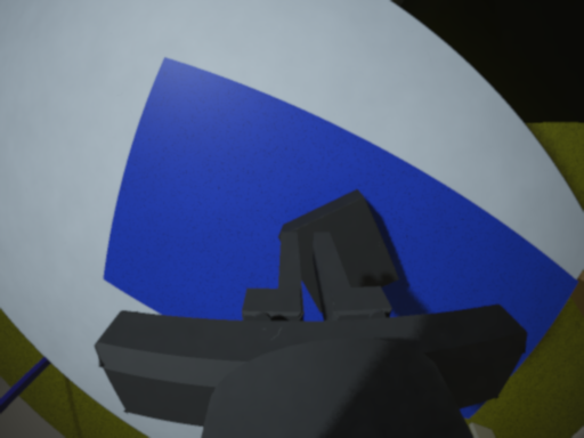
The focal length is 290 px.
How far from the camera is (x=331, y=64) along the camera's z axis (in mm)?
253

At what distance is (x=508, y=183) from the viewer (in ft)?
0.870

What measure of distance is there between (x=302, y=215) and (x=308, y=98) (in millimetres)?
115

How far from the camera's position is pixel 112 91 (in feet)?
0.900

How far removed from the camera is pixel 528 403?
1.437 meters

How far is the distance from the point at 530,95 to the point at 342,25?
0.598 meters

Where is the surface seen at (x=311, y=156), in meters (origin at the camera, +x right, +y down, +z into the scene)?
(0.019, -0.060, 0.278)

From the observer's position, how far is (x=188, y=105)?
0.273 m

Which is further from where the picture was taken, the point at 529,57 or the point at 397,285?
the point at 529,57

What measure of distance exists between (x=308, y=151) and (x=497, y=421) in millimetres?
2621

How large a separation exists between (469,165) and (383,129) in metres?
0.103

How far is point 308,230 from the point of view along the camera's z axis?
25.3 cm

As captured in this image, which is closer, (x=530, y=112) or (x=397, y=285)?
(x=397, y=285)

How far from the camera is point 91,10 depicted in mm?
246

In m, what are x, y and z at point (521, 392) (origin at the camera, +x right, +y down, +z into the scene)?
(1.706, 1.291, 1.405)

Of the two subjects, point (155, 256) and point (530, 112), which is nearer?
point (155, 256)

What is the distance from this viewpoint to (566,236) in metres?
0.272

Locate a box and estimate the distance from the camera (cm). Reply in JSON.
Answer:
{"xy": [349, 242], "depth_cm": 25.3}
